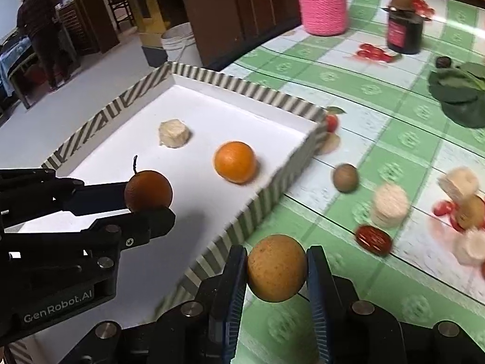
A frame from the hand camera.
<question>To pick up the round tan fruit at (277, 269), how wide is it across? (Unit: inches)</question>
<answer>0.9 in</answer>
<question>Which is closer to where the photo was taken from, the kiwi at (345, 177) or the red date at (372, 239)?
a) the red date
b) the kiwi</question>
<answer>a) the red date</answer>
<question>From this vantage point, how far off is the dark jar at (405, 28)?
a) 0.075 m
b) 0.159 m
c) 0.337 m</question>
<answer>c) 0.337 m</answer>
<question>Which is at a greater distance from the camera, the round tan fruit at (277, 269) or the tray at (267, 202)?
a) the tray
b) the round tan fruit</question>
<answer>a) the tray</answer>
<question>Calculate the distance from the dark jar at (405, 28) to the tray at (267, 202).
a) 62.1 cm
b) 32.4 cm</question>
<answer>b) 32.4 cm</answer>
